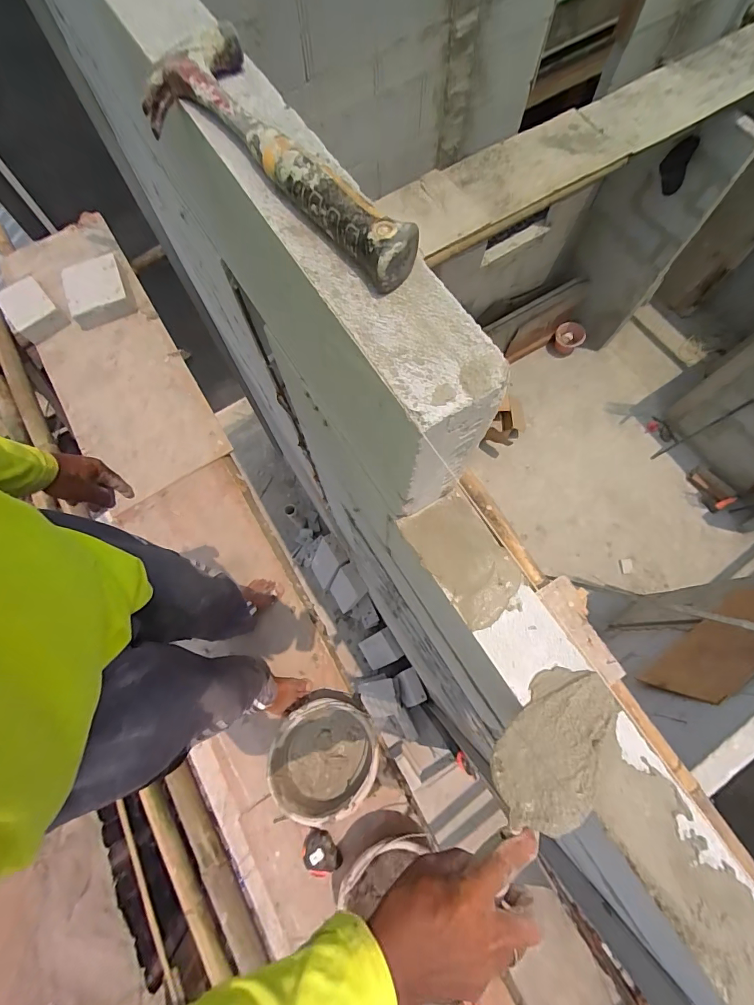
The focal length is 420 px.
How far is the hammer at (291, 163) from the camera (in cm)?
30.1
